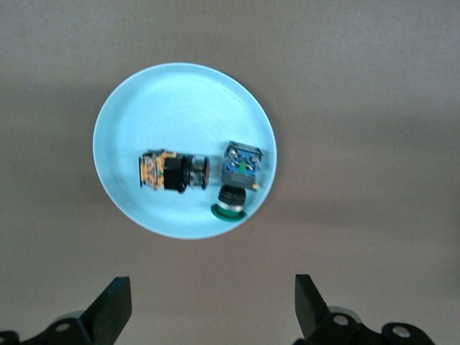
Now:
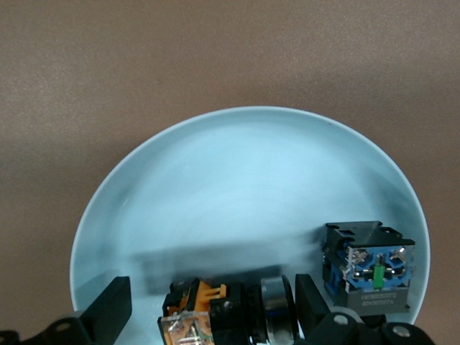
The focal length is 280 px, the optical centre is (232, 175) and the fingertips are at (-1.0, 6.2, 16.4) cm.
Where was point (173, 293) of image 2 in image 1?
[149, 152]
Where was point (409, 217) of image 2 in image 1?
[269, 145]
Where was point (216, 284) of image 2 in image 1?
[171, 152]
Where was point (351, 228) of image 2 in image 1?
[240, 144]
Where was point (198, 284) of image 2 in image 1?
[163, 151]
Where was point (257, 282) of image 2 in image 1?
[191, 155]
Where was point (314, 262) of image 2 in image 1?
[220, 160]
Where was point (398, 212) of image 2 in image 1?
[266, 142]
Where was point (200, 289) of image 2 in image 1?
[163, 152]
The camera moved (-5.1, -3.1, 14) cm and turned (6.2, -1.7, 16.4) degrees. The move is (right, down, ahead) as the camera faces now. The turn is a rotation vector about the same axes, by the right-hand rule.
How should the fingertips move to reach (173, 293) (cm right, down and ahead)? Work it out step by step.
Match in image 1: (149, 152)
Lens distortion: small
Corrected for the turn = (149, 152) rotated by (-6.2, 1.7, -16.4) degrees = (159, 205)
Shift in y = 205 - 293 = -88 px
Pixels from centre = 205 - 175 = 30 px
Depth = (focal length * move down - pixels from centre * move ahead) / shift = (280 * (-3.1) - 30 * 14) / (-88) = (-868 - 420) / (-88) = -1288 / (-88) = 14.6 cm
Right of the camera = (x - centre x) * depth / focal length = (173 - 232) * 14.6 / 280 = -3.1 cm
Down from the camera = (y - centre y) * depth / focal length = (293 - 175) * 14.6 / 280 = 6.2 cm
Offset = (right, down, depth) - fingertips = (-3.1, 6.2, 14.6) - (-1.0, 6.2, 16.4) = (-2.1, 0.0, -1.8) cm
Is that point where the fingertips would close? maybe
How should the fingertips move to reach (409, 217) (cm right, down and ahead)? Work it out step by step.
Match in image 1: (269, 145)
Lens distortion: small
Corrected for the turn = (269, 145) rotated by (-6.2, 1.7, -16.4) degrees = (271, 165)
Shift in x = 271 - 409 = -138 px
Pixels from centre = 271 - 232 = 39 px
Depth = (focal length * move right - pixels from centre * move ahead) / shift = (280 * (-5.1) - 39 * 14) / (-138) = (-1428 - 546) / (-138) = -1974 / (-138) = 14.3 cm
Right of the camera ~ 9.2 cm
Down from the camera ~ 2.2 cm
Offset = (right, down, depth) - fingertips = (9.2, 2.2, 14.3) - (-1.0, 6.2, 16.4) = (10.2, -4.0, -2.1) cm
Is that point where the fingertips would close? no
